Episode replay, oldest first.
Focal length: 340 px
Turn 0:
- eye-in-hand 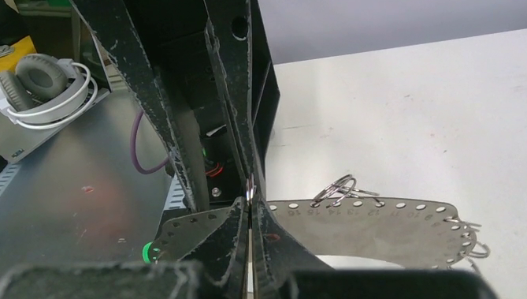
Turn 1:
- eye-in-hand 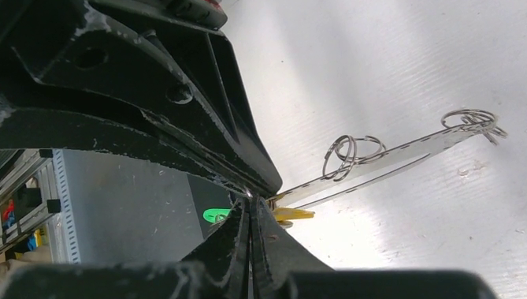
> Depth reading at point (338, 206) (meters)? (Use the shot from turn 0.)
I'd say 0.160 m.
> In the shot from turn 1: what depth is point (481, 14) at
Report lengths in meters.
About 0.297 m.
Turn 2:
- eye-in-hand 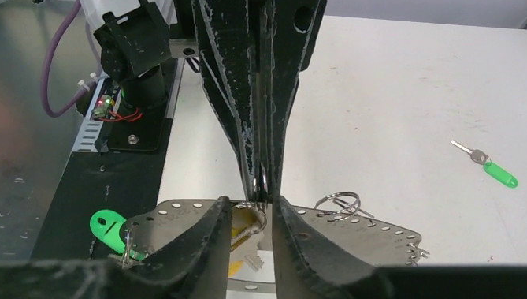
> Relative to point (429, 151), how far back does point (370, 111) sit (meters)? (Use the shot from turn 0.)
Point (370, 111) is farther by 0.081 m.
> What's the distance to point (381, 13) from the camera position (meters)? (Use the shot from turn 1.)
It's 0.346 m away.
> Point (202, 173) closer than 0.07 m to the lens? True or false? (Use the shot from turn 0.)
False
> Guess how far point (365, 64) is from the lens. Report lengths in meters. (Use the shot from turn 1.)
Approximately 0.350 m.
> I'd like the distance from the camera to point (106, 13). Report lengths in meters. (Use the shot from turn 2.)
The depth is 0.377 m.
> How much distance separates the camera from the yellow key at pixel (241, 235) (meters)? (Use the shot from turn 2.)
Approximately 0.152 m.
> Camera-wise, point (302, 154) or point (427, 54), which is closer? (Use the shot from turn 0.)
Point (302, 154) is closest.
